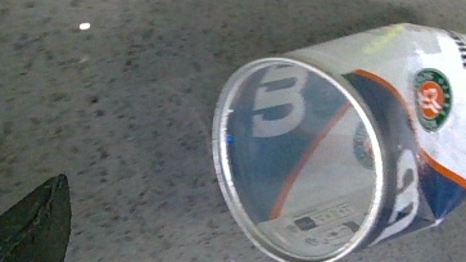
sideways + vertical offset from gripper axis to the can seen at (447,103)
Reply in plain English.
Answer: To line the gripper up with the can seen at (447,103) in its own frame, it should move 8.3 cm to the right and 4.1 cm down.
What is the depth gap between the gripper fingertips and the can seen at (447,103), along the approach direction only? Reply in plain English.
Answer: Ignoring sideways offset, the can seen at (447,103) is ahead of the fingertips along the tool axis by 10.4 cm.
